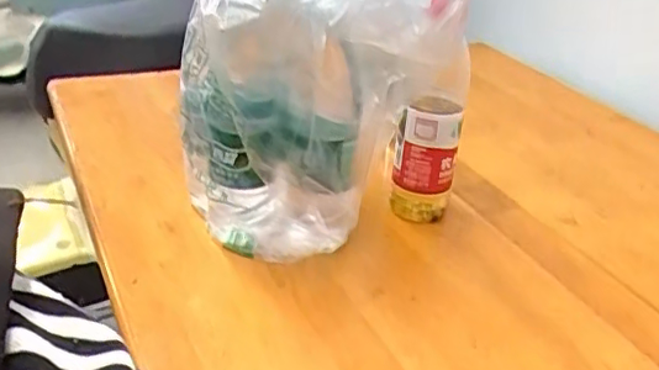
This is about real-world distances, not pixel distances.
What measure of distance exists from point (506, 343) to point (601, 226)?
0.256 m

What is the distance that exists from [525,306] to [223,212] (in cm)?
27.7

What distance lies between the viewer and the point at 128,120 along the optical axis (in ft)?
2.810

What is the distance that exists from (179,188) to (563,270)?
1.299 ft

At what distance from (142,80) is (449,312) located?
530 mm

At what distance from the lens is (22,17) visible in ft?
7.776

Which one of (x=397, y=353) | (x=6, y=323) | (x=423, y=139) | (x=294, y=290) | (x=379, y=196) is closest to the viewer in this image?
(x=6, y=323)

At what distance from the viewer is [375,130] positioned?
2.019ft

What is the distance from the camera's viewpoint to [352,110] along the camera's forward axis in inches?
22.46

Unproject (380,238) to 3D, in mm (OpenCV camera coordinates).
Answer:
(50, 53, 684)

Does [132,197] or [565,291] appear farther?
[132,197]

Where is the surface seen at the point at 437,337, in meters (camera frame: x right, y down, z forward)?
(0.086, 0.122, 0.556)

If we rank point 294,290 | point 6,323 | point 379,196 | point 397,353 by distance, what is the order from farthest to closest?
point 379,196
point 294,290
point 397,353
point 6,323

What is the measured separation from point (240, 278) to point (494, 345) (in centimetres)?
22.1

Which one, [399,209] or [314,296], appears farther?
[399,209]

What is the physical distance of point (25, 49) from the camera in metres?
2.294

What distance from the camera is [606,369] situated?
552 millimetres

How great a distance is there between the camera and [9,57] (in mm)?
2369

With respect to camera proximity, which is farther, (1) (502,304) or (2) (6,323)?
(1) (502,304)

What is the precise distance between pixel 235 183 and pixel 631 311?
1.211 ft

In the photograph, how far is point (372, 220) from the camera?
0.705 metres

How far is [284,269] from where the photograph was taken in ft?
2.031

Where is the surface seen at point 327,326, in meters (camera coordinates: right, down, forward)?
(-0.001, 0.113, 0.558)
